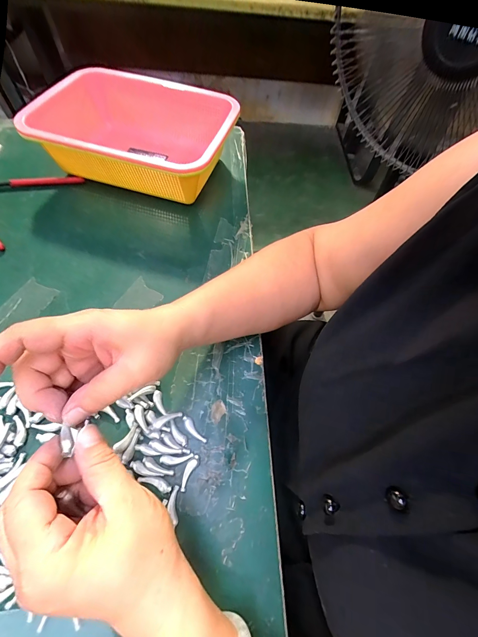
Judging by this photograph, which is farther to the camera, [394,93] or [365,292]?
[394,93]

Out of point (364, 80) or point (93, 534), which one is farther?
point (364, 80)

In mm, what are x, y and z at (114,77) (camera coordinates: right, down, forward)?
(-190, -368, 429)

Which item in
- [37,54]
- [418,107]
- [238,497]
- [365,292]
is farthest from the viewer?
[37,54]

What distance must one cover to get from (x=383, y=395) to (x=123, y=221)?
0.376 metres

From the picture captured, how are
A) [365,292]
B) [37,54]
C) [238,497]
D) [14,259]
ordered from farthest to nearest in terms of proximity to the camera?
1. [37,54]
2. [14,259]
3. [238,497]
4. [365,292]

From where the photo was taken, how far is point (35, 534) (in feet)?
0.450

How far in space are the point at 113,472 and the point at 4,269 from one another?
31.6 cm

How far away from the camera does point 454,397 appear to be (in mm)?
151

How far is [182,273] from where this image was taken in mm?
356

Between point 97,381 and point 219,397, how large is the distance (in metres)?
0.127

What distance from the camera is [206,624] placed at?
158 mm

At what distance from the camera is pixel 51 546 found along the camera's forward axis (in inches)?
5.36

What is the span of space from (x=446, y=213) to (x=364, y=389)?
12.0 centimetres

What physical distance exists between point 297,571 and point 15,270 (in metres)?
0.464

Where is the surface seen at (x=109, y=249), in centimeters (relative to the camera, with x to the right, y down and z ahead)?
(-16.9, -9.0, 36.7)

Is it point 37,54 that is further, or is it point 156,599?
point 37,54

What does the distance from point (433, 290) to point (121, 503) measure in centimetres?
22.4

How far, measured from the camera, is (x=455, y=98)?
359 millimetres

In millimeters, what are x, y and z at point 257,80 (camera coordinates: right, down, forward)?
(97, -1274, 1502)

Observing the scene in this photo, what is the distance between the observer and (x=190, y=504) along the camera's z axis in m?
0.240

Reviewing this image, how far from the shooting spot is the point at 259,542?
229 millimetres

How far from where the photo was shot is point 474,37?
0.327 meters
